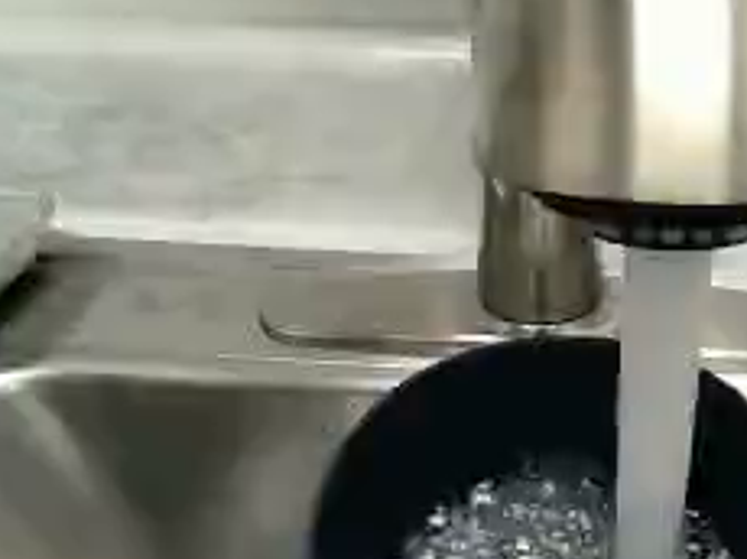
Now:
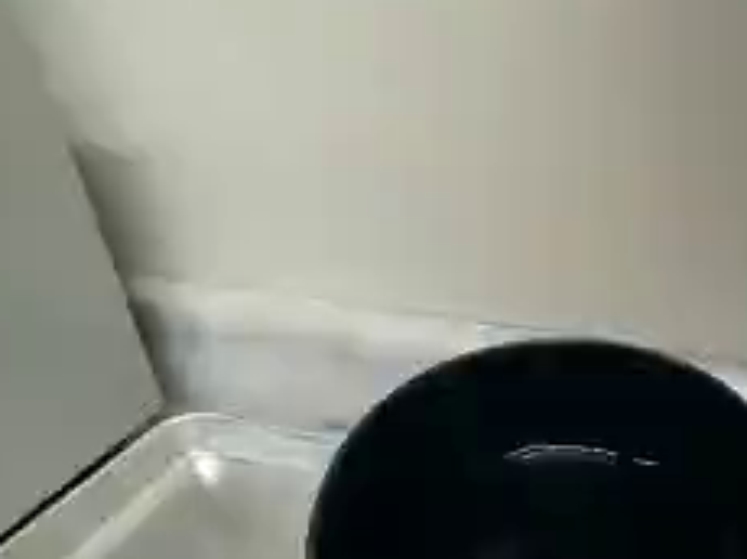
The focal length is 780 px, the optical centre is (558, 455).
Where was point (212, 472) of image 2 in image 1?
out of view
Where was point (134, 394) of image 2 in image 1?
out of view
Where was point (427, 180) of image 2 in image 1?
out of view
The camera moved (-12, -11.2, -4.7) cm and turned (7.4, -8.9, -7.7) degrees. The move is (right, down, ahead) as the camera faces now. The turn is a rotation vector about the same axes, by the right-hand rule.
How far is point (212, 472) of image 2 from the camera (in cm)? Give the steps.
Match in image 1: out of view, so can't triangulate
Depth by eye ~ 53.4 cm
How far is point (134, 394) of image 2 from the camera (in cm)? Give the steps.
Match in image 1: out of view, so can't triangulate
Depth by eye ~ 51.2 cm
